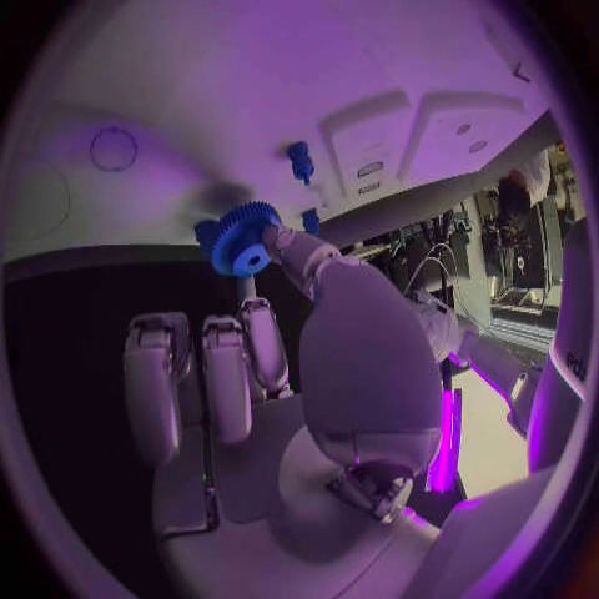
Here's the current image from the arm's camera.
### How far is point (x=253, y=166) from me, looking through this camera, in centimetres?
Point (x=253, y=166) sits about 9.5 cm away.

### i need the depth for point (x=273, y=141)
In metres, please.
The depth is 0.080 m.

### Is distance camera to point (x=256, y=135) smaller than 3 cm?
No.

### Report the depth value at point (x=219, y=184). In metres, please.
Somewhere near 0.097 m.

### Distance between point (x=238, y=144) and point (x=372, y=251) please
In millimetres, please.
They're about 1506 mm apart.

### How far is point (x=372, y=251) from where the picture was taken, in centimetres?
Depth: 136.9 cm.

